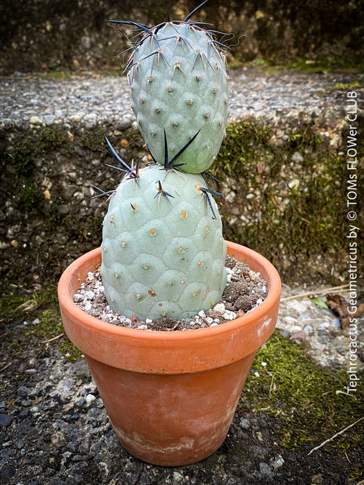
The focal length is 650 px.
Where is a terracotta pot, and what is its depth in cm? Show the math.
Location: (170, 371)
Opposite edges: (89, 366), (247, 373)
Size in the image = √((247 - 89)² + (373 - 366)²) = 158 px
True size ≈ 6.6 cm
Depth = focal length × true size / size in the image = 650 × 6.6 / 158 = 27.2 cm
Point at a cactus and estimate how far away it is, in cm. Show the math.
Location: (173, 182)
Opposite edges: (157, 318), (204, 2)
Size in the image = √((204 - 157)² + (318 - 2)²) = 319 px
True size ≈ 13.1 cm
Depth = focal length × true size / size in the image = 650 × 13.1 / 319 = 26.7 cm
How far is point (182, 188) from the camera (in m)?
0.270
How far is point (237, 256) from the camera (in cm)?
33.3
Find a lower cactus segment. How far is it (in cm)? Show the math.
Location: (162, 246)
Opposite edges: (158, 164), (162, 316)
Size in the image = √((162 - 158)² + (316 - 164)²) = 152 px
True size ≈ 6.3 cm
Depth = focal length × true size / size in the image = 650 × 6.3 / 152 = 26.9 cm
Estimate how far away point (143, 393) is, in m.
0.270
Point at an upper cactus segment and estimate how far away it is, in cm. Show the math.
Location: (180, 91)
Opposite edges: (166, 22), (194, 172)
Size in the image = √((194 - 166)² + (172 - 22)²) = 153 px
True size ≈ 6.2 cm
Depth = focal length × true size / size in the image = 650 × 6.2 / 153 = 26.3 cm
